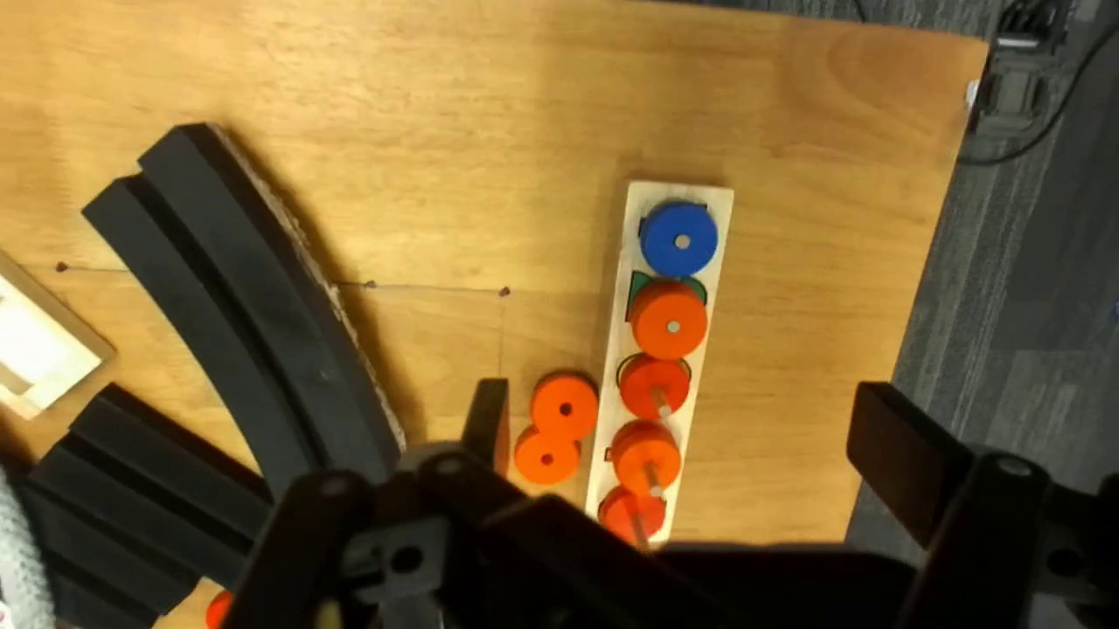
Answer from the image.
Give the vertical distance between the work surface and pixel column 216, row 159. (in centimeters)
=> 3.6
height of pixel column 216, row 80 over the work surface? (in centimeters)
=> 0.0
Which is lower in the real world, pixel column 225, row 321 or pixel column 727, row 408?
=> pixel column 727, row 408
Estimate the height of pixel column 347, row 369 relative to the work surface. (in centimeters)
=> 4.5
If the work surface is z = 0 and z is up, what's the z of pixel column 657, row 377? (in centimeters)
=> 2.3
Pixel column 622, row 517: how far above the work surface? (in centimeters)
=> 2.2
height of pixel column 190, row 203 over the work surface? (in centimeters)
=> 3.9
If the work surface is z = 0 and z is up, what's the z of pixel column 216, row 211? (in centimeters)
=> 4.2
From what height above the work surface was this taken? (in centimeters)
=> 32.0
